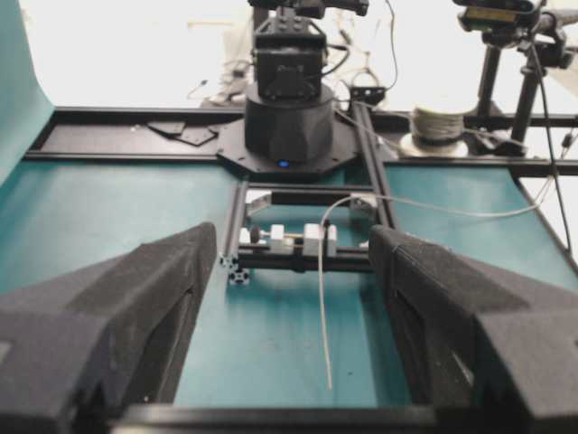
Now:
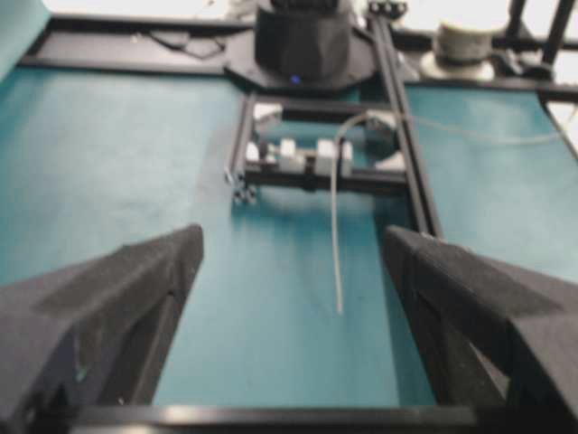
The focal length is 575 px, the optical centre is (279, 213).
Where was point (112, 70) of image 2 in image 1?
[112, 160]
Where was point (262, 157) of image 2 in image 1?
[254, 241]
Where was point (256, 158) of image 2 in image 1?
[248, 242]
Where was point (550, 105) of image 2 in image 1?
[522, 179]
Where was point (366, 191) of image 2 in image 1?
[351, 269]
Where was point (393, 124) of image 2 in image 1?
[374, 203]
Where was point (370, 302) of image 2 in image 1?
[358, 376]
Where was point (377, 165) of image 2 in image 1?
[361, 245]
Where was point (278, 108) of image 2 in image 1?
[268, 192]
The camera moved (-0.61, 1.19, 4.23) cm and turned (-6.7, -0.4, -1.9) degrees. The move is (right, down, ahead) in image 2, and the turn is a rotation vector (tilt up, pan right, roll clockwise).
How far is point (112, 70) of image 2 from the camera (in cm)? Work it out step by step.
Match in image 1: (112, 160)
Lens distortion: small
Without the rotation = (112, 160) rotated by (6.7, 0.4, 1.9) degrees = (116, 86)
Parallax in y = 86 − 70 = 16 px
Pixels from centre = 86 − 213 = -127 px
Depth = (focal length × move down − pixels from centre × move ahead) / parallax = (575 × 1.19 − (-127) × 4.23) / 16 = (684.25 − (-537.21)) / 16 = 1221.46 / 16 = 76.3 cm
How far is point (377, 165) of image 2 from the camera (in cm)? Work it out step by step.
Match in image 1: (361, 245)
Lens distortion: small
Without the rotation = (361, 245) rotated by (6.7, 0.4, 1.9) degrees = (365, 180)
Parallax in y = 180 − 165 = 15 px
Pixels from centre = 180 − 213 = -33 px
Depth = (focal length × move down − pixels from centre × move ahead) / parallax = (575 × 1.19 − (-33) × 4.23) / 15 = (684.25 − (-139.59)) / 15 = 823.84 / 15 = 54.9 cm
